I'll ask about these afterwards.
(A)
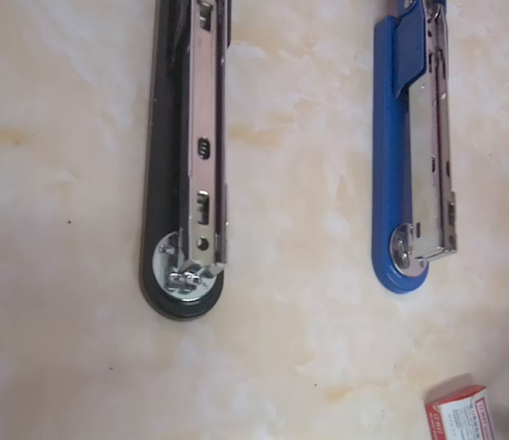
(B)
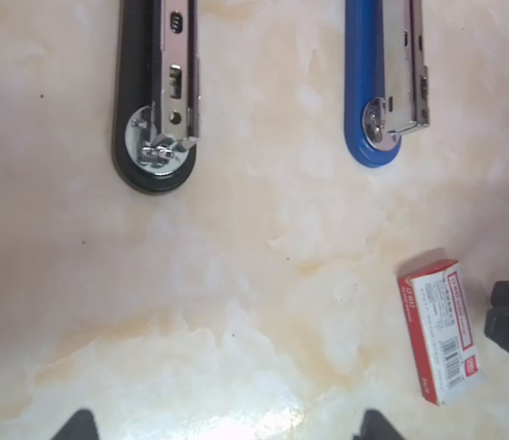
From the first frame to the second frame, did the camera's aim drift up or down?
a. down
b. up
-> a
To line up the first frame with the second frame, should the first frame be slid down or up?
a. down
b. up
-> b
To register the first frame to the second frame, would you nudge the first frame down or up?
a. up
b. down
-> a
